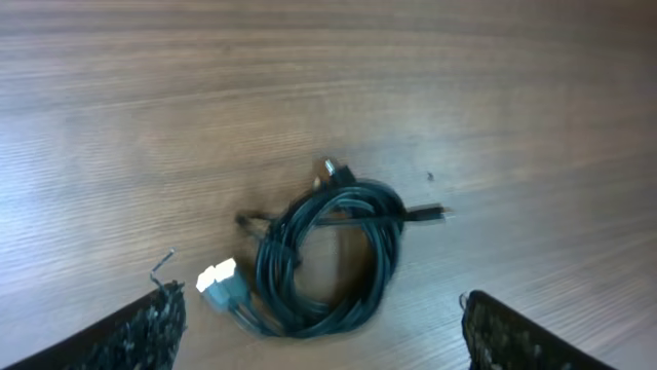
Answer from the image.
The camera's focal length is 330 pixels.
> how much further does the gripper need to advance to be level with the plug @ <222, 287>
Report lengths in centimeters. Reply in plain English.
It's 10.4 cm.
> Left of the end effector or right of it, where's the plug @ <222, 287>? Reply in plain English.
Left, that's it.
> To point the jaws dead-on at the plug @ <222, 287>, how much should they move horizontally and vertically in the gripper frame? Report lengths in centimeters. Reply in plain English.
Move the gripper 7.3 cm to the left and 9.1 cm down.
